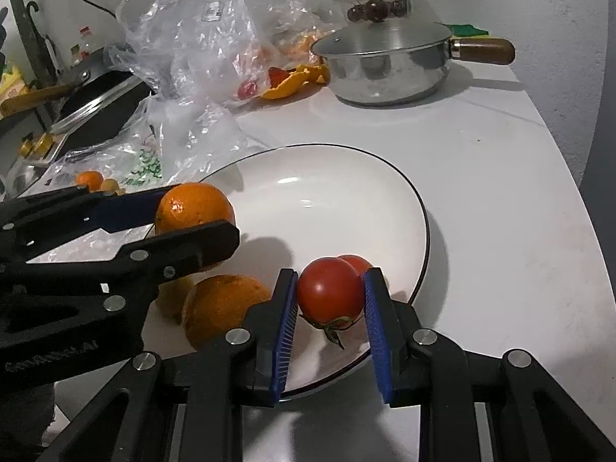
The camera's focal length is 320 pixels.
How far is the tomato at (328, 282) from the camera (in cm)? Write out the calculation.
Real span ≈ 2.3 cm
Endpoints: (324, 257), (334, 319)
Span in pixels = √((334 - 324)² + (319 - 257)²) = 63 px
Distance from the camera = focal length · real span / span in pixels = 320 · 2.3 / 63 = 11.7 cm
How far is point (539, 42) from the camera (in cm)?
46.1
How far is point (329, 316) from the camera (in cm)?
10.6
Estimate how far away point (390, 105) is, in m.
0.326
